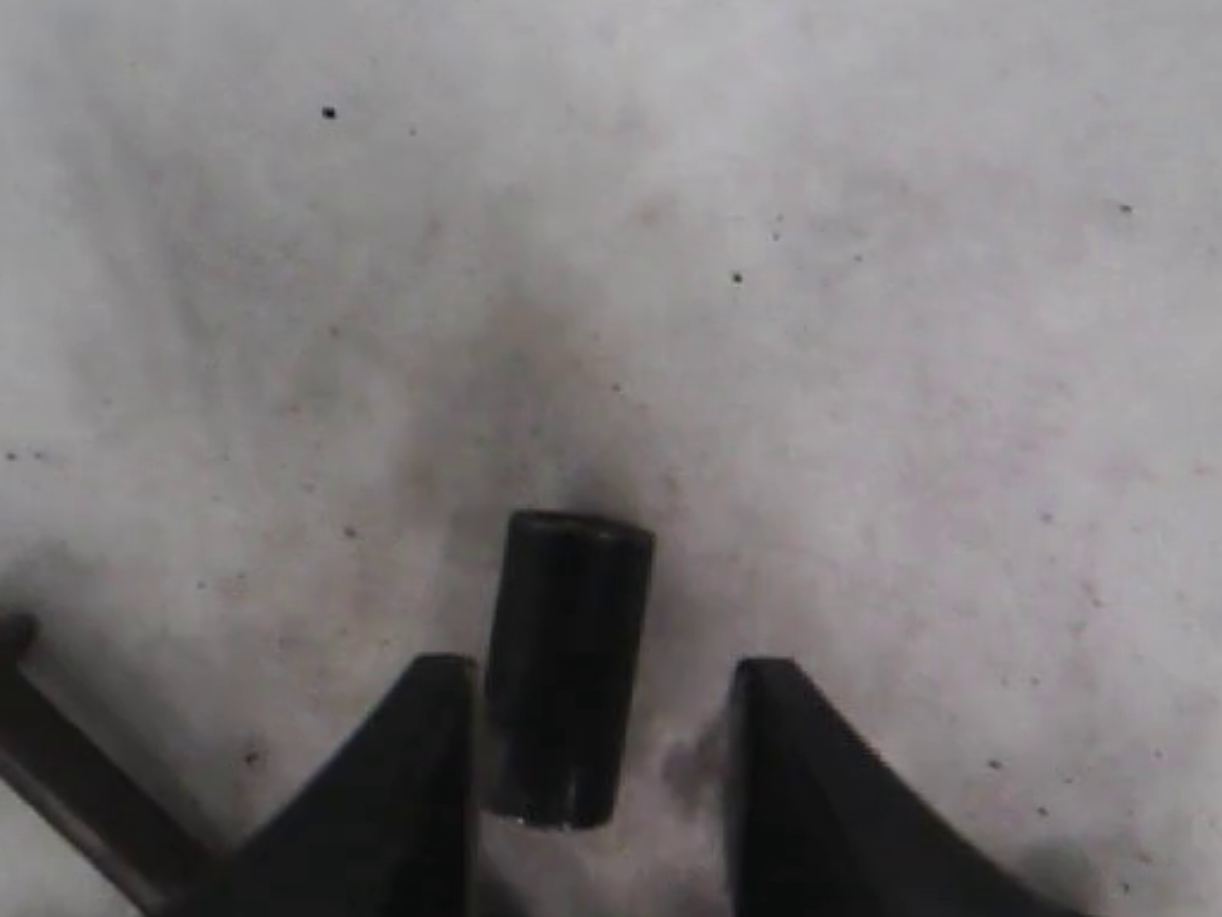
How much does the short black sleeve measure along its longest side? Measure in cm. Format: JSON -> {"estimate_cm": 3.5}
I'm curious how wide the short black sleeve is. Measure in cm. Format: JSON -> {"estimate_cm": 1.7}
Please report the distance between the lens and the short black sleeve. Measure in cm. Format: JSON -> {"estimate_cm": 13.1}
Please compute the straight-line distance between the short black sleeve at pixel x=566, y=665 and the rusty bolt at pixel x=17, y=724. Measure in cm. Format: JSON -> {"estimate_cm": 6.7}
